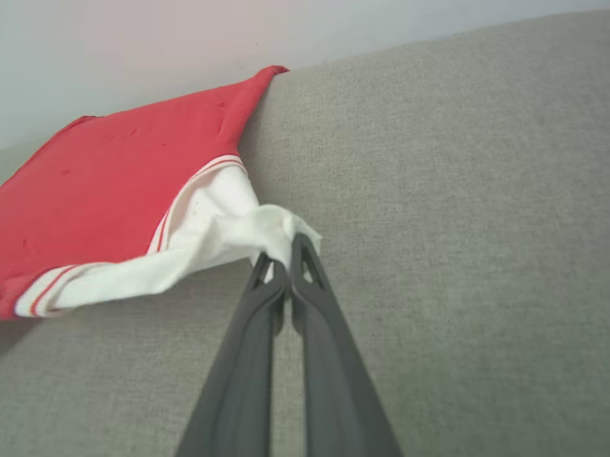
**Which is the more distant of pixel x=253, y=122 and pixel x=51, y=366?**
pixel x=253, y=122

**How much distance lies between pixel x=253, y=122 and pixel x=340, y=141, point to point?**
0.091 m

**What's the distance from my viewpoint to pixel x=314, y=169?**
0.226 m

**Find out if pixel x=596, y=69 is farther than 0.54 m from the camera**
no

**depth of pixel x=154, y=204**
0.242 m

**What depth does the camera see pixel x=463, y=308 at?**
0.157 m

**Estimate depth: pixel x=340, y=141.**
0.234 m

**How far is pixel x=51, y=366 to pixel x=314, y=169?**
0.226 m

